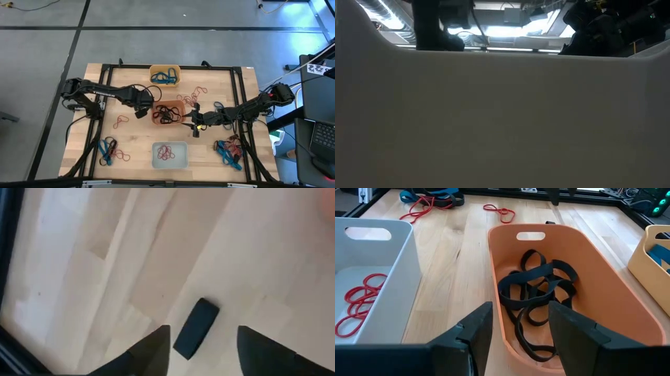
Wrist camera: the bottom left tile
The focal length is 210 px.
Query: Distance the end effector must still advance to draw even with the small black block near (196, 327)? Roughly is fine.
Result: approx. 8 cm
